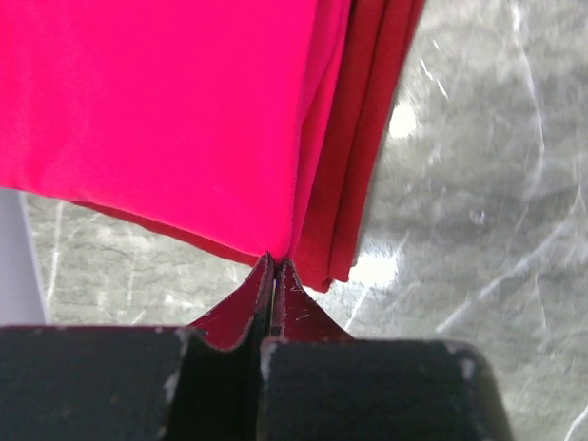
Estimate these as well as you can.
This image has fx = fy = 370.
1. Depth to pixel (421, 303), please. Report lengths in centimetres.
20.2
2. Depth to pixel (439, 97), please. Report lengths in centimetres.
17.6
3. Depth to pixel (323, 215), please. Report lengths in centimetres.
20.0
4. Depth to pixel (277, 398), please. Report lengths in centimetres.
3.0
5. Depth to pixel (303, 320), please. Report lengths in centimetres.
8.5
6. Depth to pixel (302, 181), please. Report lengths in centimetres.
16.6
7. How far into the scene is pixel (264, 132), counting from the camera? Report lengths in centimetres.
16.1
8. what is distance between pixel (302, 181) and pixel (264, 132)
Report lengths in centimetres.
2.7
